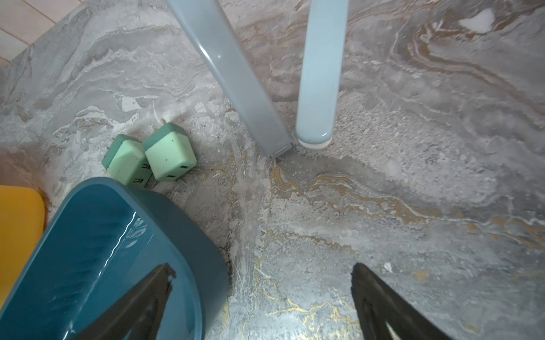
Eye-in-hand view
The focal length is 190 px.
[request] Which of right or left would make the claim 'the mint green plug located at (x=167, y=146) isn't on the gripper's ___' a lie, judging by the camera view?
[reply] Left.
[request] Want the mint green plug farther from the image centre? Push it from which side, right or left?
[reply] Right.
